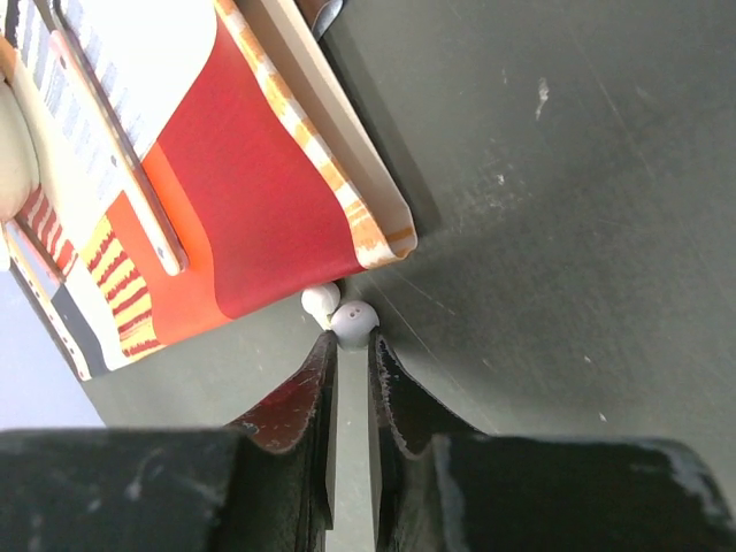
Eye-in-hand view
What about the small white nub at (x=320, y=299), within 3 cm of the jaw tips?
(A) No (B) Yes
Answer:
B
